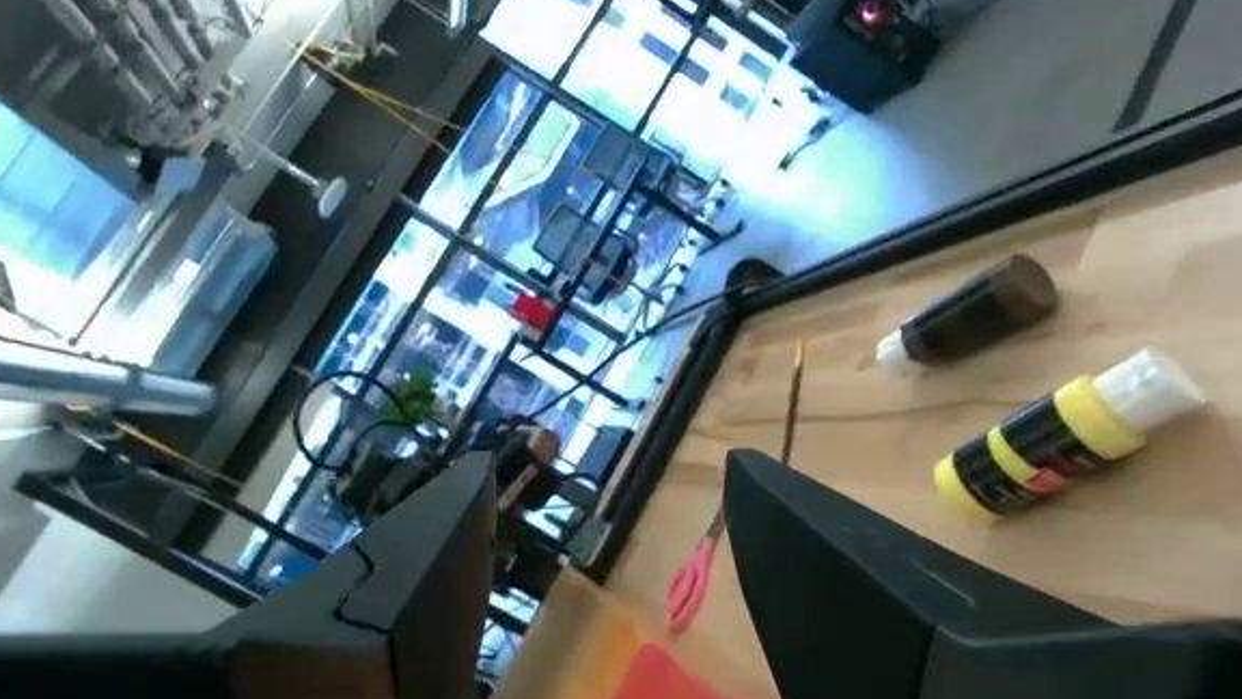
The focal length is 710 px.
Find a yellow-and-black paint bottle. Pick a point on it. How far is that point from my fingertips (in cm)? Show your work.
Where the fingertips would meet: pixel (626, 489), depth ≈ 10.9 cm
Yellow-and-black paint bottle: pixel (1081, 428), depth ≈ 27.3 cm
Forward = object depth - fingertip depth = 27.3 - 10.9 = 16.4 cm
Right of the fingertips ≈ 19.5 cm
Down from the fingertips ≈ 0.4 cm
Distance = √(forward² + right² + down²) = √(16.4² + 19.5² + 0.4²) = 25.5 cm
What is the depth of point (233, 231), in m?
4.238
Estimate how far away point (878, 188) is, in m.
2.986
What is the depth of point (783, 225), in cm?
391.2
